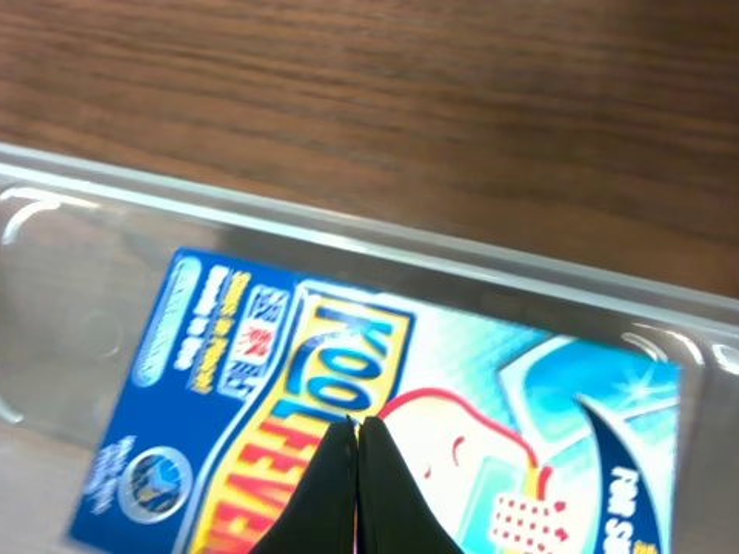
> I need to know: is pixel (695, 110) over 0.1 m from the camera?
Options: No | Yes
Yes
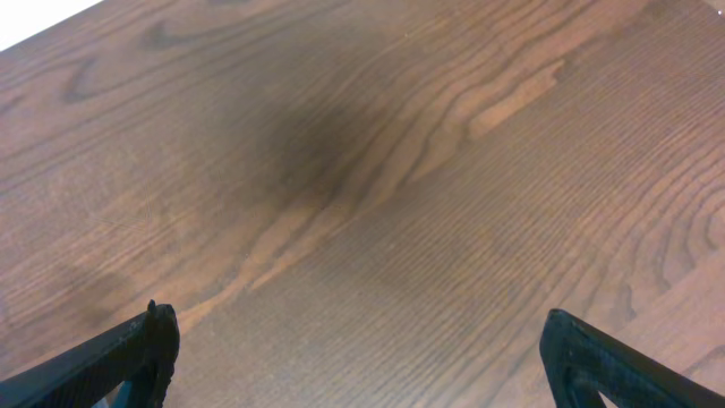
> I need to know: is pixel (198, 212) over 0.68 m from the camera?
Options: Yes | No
No
